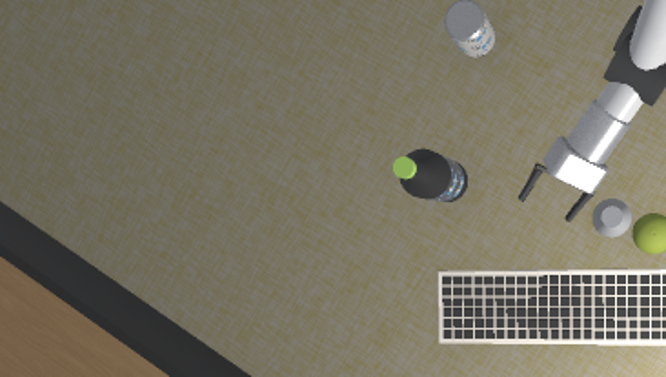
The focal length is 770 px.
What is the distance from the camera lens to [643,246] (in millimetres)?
1191

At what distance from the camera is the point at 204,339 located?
1.514 meters

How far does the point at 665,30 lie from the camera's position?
3.157 ft

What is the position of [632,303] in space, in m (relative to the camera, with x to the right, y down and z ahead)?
(0.504, 0.191, 1.223)

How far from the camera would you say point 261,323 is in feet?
4.840

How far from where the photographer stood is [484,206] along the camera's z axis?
1.338 meters

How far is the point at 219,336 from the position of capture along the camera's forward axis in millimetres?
1504

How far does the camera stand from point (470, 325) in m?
1.318

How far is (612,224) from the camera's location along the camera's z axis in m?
1.043
